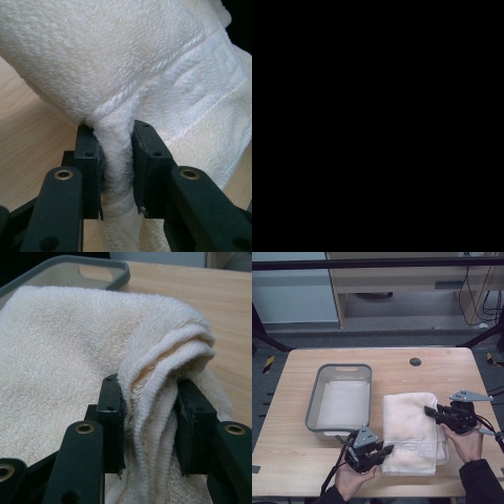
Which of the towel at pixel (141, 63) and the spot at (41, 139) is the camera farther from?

The spot at (41, 139)

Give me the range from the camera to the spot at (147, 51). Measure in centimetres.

12.1 centimetres

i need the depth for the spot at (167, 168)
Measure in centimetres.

7.9 centimetres

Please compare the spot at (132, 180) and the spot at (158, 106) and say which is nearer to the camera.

The spot at (132, 180)

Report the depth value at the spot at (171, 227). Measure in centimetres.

7.4 centimetres

